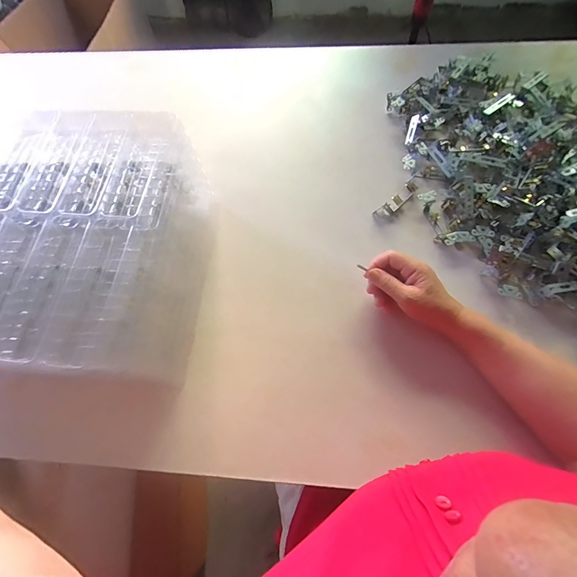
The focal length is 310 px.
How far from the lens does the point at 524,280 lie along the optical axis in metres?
0.469

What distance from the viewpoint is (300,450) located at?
0.414 m

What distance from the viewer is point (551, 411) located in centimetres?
36.6

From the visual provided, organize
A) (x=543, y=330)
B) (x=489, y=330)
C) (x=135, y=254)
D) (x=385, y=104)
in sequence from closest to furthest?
(x=135, y=254), (x=489, y=330), (x=543, y=330), (x=385, y=104)

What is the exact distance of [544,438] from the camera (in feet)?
1.227

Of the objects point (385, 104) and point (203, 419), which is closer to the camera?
point (203, 419)

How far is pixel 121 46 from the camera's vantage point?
164.0 cm

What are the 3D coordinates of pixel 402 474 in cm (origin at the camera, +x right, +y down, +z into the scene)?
(10.9, 17.7, 29.2)

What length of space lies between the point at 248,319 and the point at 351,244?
0.221m

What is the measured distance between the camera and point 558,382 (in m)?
0.355

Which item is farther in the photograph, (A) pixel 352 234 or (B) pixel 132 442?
(A) pixel 352 234

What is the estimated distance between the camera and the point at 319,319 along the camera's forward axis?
48.1cm

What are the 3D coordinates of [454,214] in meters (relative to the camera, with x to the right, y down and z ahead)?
(0.282, -0.127, 0.524)

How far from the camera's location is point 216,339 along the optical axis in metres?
0.471

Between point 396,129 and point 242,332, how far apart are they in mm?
503

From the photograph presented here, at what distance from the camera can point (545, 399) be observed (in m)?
0.368

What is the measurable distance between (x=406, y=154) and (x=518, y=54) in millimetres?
302

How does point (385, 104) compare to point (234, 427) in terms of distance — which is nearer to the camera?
point (234, 427)

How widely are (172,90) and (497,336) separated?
815mm

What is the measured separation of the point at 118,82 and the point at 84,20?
1.731m

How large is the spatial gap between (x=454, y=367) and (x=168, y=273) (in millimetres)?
411

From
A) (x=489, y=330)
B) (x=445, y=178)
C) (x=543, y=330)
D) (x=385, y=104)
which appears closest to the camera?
(x=489, y=330)

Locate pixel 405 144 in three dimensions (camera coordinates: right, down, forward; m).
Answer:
(0.221, -0.273, 0.581)
